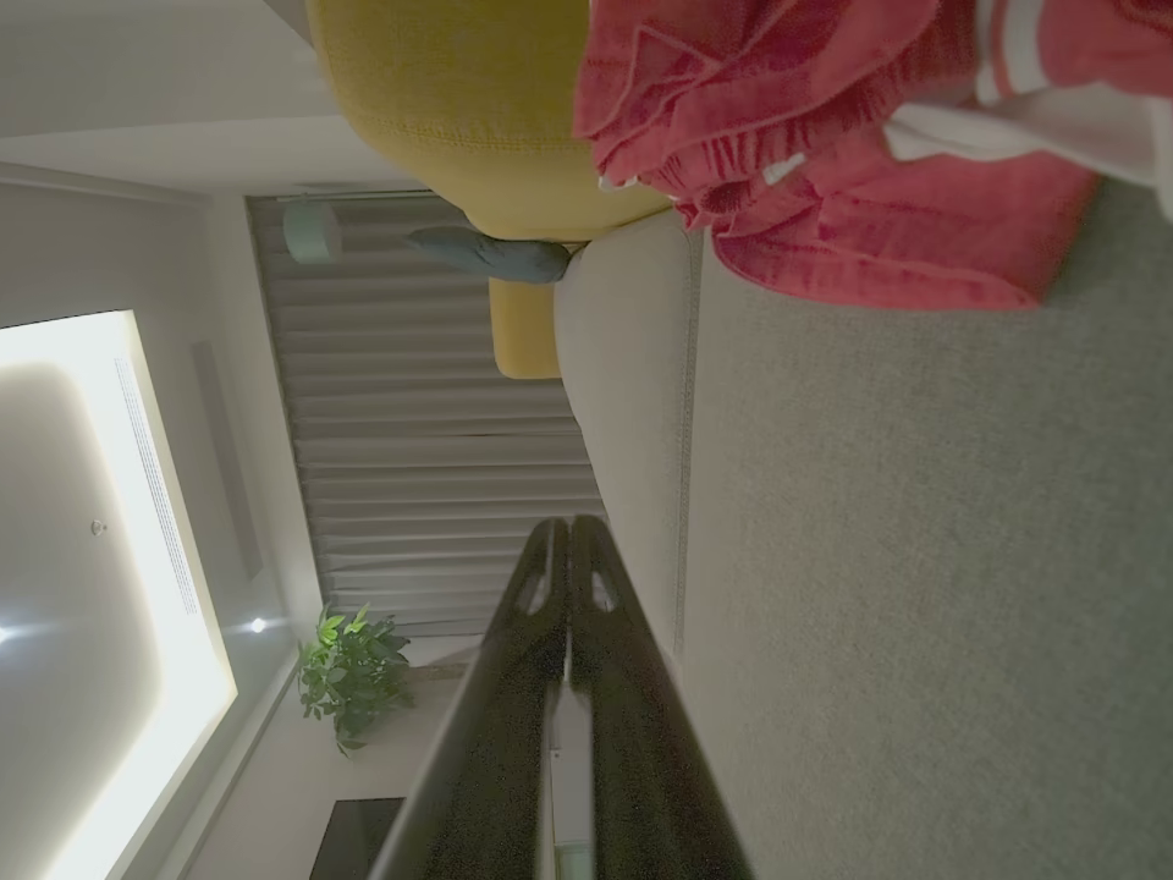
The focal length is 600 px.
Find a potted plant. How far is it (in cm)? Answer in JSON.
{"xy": [351, 678], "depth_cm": 358.0}
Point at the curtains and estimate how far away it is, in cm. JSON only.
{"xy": [429, 428], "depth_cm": 400.4}
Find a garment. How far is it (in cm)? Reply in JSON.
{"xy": [881, 234], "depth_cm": 16.1}
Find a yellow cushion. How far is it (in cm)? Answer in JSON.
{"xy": [466, 111], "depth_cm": 48.4}
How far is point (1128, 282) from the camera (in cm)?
11.3
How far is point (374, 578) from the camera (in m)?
4.361
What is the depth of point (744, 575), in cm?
30.9
